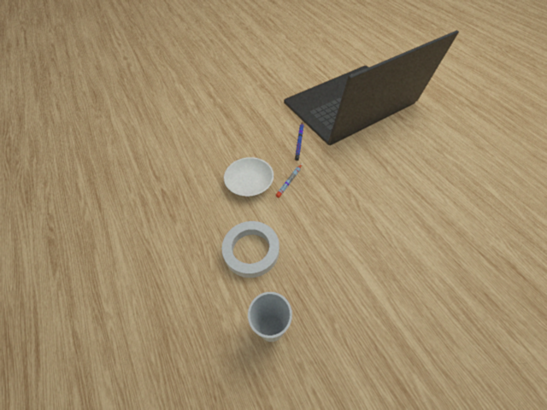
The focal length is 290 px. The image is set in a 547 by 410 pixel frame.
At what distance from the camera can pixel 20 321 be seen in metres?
0.53

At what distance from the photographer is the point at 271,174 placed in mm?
680

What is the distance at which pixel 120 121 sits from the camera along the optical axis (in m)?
0.83

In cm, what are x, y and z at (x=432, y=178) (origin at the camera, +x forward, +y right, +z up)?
(69.4, 38.3, 6.5)

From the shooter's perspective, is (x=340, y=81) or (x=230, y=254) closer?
(x=230, y=254)

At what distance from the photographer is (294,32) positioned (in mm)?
1095

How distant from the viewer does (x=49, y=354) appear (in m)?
0.49

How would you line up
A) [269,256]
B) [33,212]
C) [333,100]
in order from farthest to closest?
[333,100], [33,212], [269,256]

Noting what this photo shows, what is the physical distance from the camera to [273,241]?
22.87 inches

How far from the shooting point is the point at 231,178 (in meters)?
0.69

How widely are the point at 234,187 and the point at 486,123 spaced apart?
2.346ft

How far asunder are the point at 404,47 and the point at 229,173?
820mm

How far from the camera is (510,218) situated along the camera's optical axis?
0.63 metres

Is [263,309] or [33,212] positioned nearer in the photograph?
[263,309]

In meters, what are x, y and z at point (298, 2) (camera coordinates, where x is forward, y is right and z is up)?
(1.242, 0.109, 0.874)

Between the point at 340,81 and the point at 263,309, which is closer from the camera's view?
the point at 263,309

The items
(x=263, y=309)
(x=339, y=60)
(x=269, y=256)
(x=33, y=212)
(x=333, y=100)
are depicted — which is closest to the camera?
(x=263, y=309)

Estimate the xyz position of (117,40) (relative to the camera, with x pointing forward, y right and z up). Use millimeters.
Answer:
(1087, -588, 620)

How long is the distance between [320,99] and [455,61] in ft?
1.69

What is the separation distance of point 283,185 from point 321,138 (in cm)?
19.4

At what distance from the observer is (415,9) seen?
1182 mm

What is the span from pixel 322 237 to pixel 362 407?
0.978 ft

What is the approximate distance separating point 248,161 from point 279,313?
36.9cm
